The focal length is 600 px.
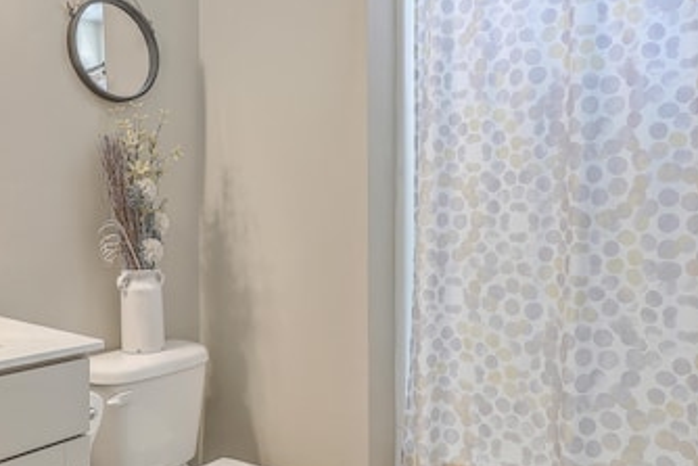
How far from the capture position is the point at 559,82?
1.71 meters

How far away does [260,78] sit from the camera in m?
1.97

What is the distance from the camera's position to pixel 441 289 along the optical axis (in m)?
1.86

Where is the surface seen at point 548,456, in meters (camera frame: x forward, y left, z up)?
(1.74, -0.50, -0.59)

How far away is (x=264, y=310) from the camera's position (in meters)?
1.99

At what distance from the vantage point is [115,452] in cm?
153

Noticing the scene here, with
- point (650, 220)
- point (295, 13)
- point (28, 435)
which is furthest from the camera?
point (295, 13)

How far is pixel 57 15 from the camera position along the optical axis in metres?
1.60

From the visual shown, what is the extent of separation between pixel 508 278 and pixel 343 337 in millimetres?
490

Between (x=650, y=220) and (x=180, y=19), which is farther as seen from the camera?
(x=180, y=19)

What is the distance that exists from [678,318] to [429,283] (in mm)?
590

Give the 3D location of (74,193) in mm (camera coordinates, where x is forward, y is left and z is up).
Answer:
(1663, 820, 118)

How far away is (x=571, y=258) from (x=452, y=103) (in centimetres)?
54

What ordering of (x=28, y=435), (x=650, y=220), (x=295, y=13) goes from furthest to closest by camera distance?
(x=295, y=13), (x=650, y=220), (x=28, y=435)

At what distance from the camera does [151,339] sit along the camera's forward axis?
172 cm

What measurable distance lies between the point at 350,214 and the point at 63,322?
0.91 metres

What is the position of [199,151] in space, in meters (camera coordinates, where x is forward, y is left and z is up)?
(2.09, 0.54, 0.29)

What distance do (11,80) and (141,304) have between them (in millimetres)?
732

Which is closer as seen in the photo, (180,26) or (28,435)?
(28,435)

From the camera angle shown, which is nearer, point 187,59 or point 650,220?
point 650,220

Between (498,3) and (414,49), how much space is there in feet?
0.86

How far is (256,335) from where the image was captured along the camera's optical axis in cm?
201

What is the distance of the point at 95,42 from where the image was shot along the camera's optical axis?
5.57ft
